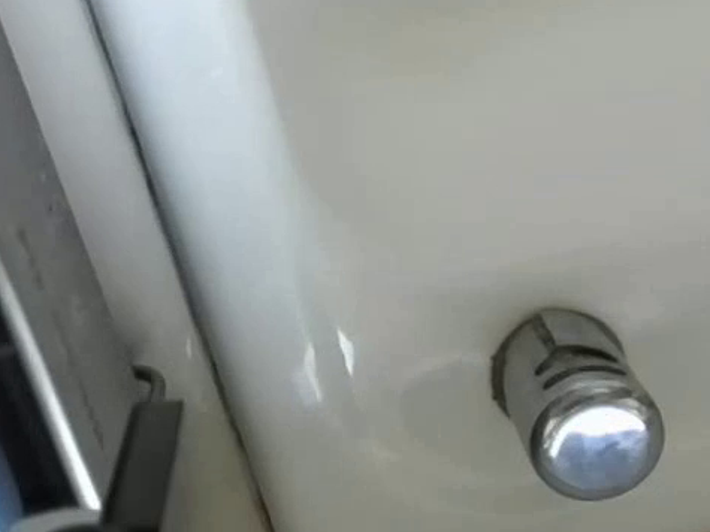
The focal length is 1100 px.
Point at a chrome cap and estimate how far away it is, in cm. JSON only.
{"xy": [577, 404], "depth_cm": 32.3}
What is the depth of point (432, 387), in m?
0.372
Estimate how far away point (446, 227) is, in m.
0.355
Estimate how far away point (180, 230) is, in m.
0.354
